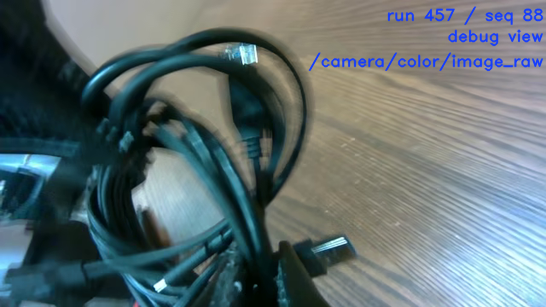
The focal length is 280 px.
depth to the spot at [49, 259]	11.3 in
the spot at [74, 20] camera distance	26.4 in
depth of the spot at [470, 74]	9.5 in
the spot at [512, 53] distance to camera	8.9 in
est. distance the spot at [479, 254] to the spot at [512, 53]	6.6 in
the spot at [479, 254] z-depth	7.4 in
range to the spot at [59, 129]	3.4 in
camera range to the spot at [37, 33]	3.2 in
